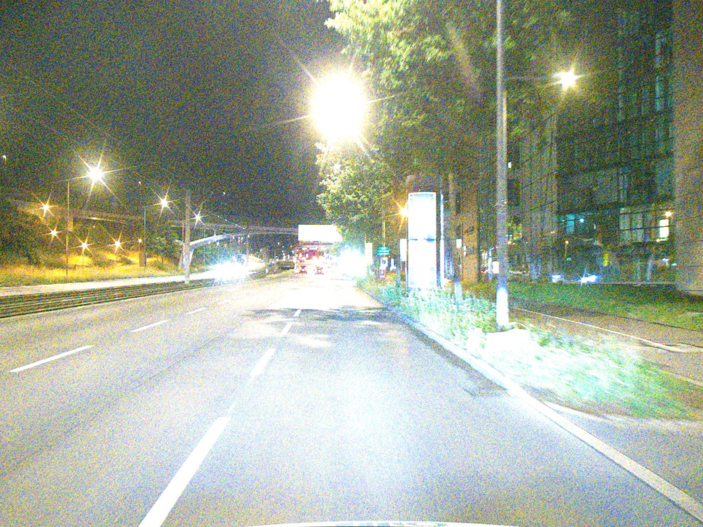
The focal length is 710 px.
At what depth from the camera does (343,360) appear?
1145 centimetres

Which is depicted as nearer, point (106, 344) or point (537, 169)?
point (106, 344)

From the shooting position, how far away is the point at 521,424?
6.94 metres

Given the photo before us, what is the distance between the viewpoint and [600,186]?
6437cm

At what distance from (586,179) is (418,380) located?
61.0m

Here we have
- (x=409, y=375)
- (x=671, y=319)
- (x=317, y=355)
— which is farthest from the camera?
(x=671, y=319)

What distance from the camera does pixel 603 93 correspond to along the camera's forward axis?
58.6 ft

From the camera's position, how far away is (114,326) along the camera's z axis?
16192 millimetres

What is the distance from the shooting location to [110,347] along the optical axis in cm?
1242

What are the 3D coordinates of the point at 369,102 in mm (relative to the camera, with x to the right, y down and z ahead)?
(465, -4027, 18537)

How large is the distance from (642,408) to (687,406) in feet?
1.62

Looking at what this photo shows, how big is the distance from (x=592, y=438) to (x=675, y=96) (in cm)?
2481

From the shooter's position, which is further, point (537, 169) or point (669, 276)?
point (537, 169)

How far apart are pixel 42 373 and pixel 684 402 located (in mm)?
7915

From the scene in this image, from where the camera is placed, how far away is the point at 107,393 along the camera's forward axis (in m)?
8.00

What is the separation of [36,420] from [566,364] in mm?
6153

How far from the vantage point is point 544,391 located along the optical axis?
8580 millimetres

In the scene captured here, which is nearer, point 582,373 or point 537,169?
point 582,373

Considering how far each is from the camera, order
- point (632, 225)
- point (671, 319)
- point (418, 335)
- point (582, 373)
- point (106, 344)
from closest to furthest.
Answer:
point (582, 373) → point (106, 344) → point (418, 335) → point (671, 319) → point (632, 225)

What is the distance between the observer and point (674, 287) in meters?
27.5

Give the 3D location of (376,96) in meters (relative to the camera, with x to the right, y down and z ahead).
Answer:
(0.71, -4.57, 20.36)

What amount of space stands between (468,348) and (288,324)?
677cm

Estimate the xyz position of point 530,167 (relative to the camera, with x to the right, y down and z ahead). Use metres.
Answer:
(17.45, -8.93, 69.08)
